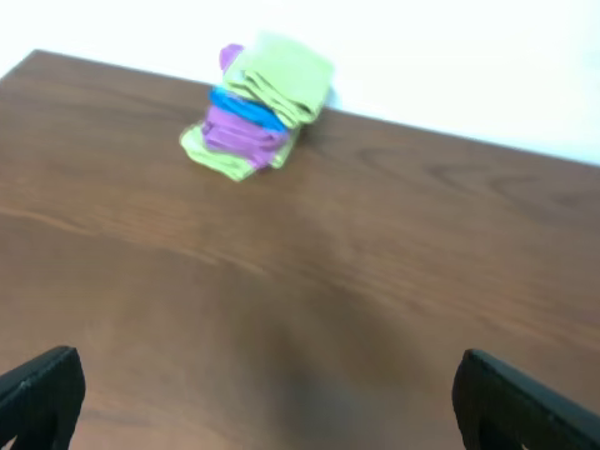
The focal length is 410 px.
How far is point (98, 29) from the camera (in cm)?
70.8
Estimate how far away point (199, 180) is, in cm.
56.5
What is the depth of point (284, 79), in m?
0.520
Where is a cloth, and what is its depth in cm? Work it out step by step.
Position in the image: (278, 75)
Opposite edges: (242, 52), (322, 103)
Apparent size = √((322 - 242)² + (103 - 52)²) = 95 px
Physical size ≈ 12.2 cm
Distance from the camera = focal length · physical size / apparent size = 410 · 12.2 / 95 = 52.7 cm
